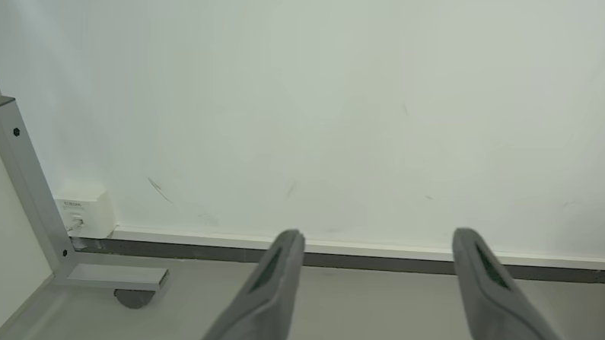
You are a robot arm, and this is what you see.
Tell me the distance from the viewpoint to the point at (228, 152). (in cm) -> about 73.5 cm
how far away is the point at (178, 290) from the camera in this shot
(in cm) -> about 77.5 cm
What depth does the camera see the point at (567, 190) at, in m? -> about 0.668 m
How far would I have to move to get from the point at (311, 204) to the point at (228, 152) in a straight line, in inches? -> about 7.3 in
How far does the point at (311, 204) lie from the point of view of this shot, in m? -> about 0.761 m
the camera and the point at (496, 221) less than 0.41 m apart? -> no
